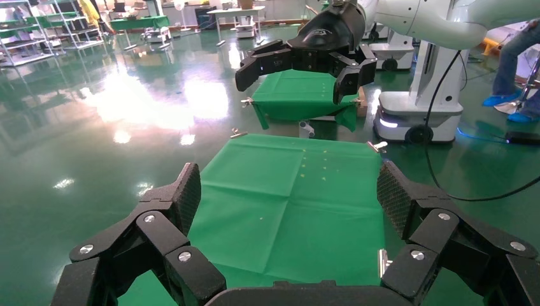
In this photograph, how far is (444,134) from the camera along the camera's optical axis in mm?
2010

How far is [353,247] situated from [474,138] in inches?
79.59

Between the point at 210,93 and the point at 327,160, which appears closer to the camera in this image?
the point at 327,160

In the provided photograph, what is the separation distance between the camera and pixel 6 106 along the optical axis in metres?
3.061

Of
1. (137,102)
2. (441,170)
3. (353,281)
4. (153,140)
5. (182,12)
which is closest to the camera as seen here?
(353,281)

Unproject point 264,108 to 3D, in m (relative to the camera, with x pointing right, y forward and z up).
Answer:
(-0.031, 1.413, 0.246)

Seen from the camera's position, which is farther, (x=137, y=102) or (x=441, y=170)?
(x=137, y=102)

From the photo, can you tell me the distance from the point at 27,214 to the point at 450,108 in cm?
281.6

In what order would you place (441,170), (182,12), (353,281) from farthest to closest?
(182,12), (441,170), (353,281)

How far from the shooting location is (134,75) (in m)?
3.858

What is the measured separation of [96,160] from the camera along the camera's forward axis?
2163 mm

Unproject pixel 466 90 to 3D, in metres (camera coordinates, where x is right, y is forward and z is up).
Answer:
(2.046, 2.871, 0.685)

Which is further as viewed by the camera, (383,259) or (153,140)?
(153,140)

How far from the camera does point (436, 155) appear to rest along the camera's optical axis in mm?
1917

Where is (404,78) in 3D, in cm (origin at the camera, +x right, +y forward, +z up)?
(158.2, 327.1, 92.1)

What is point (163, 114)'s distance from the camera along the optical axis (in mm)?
2834

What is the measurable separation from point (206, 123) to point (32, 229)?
1.493 m

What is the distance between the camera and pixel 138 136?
97.13 inches

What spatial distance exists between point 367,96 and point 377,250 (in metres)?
2.469

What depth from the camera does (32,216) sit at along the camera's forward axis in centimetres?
167.0

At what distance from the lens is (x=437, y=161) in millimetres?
1861

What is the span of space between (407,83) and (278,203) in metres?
2.939

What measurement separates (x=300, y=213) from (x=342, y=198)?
13.5cm
